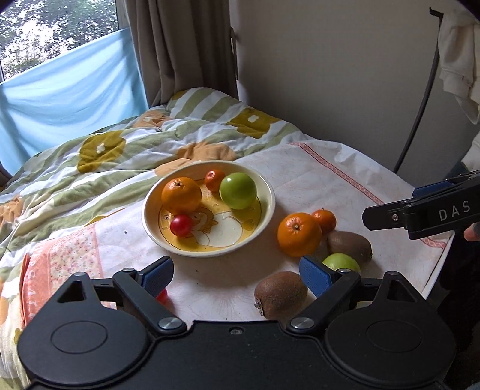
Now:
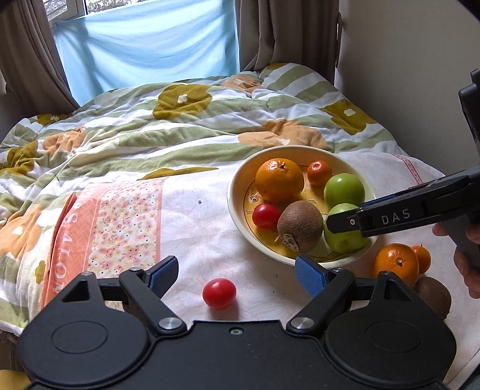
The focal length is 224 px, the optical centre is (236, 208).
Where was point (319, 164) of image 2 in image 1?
[212, 173]
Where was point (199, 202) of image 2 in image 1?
[125, 232]
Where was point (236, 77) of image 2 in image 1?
[145, 115]
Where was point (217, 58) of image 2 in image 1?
[126, 100]
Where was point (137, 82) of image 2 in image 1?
[58, 141]
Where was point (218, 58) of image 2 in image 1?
[127, 100]
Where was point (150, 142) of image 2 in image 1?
[81, 195]
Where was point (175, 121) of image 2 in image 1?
[98, 171]
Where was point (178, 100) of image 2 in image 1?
[97, 151]
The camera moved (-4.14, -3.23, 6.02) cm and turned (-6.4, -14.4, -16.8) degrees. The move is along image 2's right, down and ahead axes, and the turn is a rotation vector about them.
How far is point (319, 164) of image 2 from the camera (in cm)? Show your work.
Same point in image 1: (212, 173)
Lens distortion: too large to triangulate
Depth by eye ≈ 29.6 cm
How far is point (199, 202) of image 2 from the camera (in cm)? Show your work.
Same point in image 1: (125, 232)
Lens distortion: too large to triangulate
Depth by eye ≈ 31.1 cm
